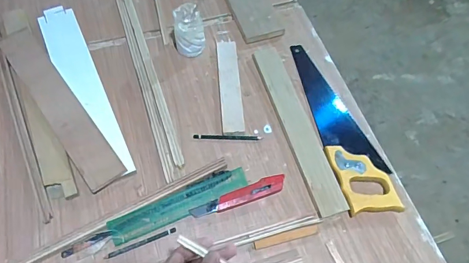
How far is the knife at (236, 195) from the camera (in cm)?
68.6
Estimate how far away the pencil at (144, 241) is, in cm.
65.1
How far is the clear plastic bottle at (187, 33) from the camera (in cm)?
82.4
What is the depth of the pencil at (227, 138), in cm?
76.0
